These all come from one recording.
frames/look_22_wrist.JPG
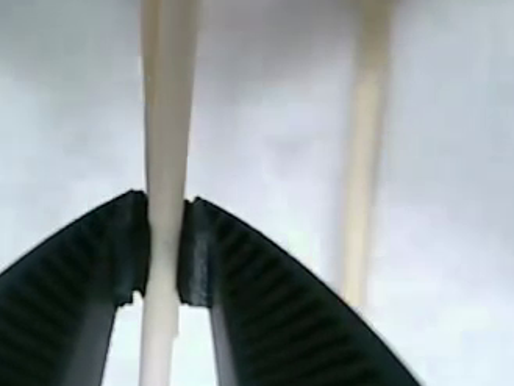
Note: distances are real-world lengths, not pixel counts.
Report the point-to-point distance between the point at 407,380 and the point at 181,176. 5.6 cm
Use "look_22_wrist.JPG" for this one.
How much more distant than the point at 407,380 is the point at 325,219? 7.1 cm
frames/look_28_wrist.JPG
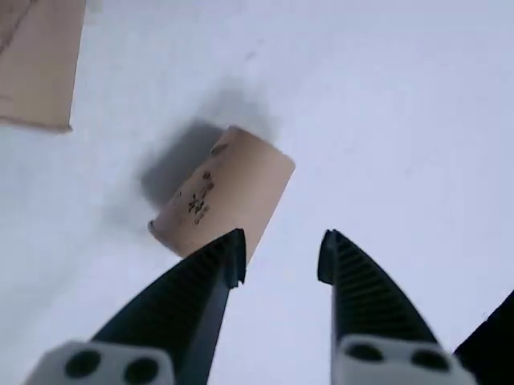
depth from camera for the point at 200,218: 21.1 cm
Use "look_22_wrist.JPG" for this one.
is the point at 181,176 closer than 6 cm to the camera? No
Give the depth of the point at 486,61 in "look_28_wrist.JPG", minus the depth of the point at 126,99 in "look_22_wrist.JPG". 19.4 cm
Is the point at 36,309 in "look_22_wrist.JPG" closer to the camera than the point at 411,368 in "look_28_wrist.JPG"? No
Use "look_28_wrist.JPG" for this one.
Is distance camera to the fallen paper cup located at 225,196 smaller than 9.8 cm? No
